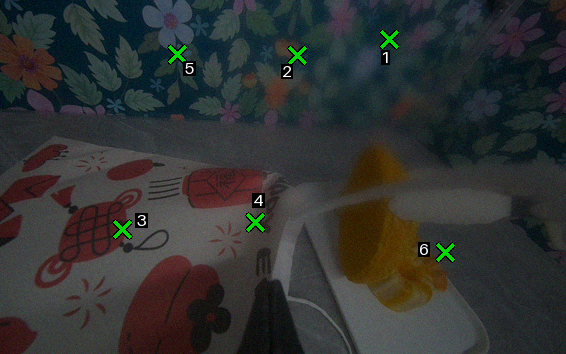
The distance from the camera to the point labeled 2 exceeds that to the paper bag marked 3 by 347 millimeters.
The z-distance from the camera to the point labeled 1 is 533 millimeters.
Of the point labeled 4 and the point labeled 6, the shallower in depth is the point labeled 4.
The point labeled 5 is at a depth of 418 millimeters.
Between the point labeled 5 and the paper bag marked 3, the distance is 403 millimeters.
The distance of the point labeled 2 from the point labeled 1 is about 267 millimeters.
